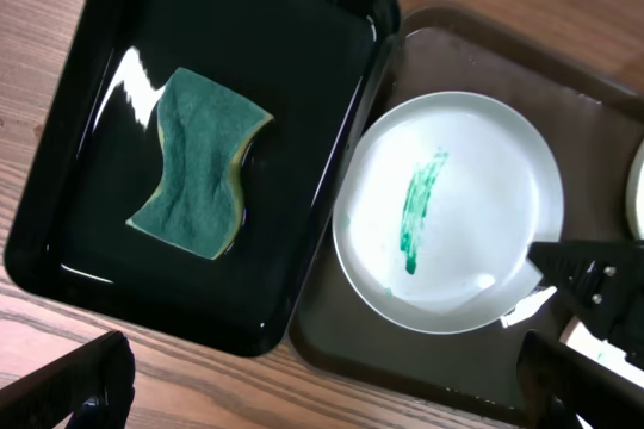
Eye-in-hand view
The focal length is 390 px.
Q: Measure the gap from the fingertips to the plate at (x=451, y=197). I need it in centimeters.
A: 24.1 centimetres
